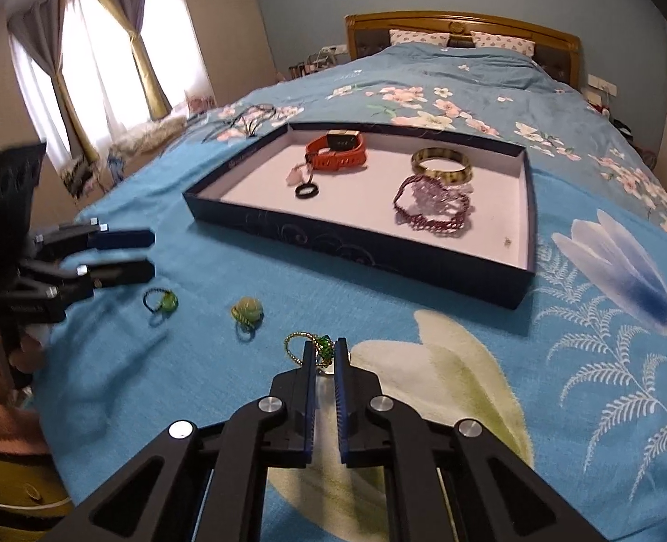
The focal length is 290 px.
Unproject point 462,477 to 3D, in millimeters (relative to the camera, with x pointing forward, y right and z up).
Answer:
(51, 32, -50)

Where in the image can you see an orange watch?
[337,152]

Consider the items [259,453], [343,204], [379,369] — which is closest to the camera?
[259,453]

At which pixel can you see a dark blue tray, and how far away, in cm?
[358,254], 18.2 cm

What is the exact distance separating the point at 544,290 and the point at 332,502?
0.170 m

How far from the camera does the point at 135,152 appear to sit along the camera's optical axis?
1.636 m

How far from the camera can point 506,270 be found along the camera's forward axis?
0.425 feet

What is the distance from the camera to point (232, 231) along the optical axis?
0.242 m

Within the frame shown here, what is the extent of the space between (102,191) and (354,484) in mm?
2251

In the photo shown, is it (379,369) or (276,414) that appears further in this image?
(379,369)

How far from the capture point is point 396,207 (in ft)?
0.708

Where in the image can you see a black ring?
(307, 190)

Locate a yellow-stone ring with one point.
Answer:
(247, 313)

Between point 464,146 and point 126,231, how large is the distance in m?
0.329

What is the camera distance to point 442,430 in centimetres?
6.8

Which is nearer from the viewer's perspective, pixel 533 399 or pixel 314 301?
pixel 533 399

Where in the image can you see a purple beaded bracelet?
[433, 208]

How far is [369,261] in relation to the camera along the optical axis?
0.598ft

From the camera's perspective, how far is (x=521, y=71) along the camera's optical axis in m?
1.054

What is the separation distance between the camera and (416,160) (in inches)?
10.63

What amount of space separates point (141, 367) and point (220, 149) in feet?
1.208

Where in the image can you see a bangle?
[442, 166]

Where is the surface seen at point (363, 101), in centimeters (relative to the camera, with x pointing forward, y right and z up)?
(58.6, 7.2, 39.6)
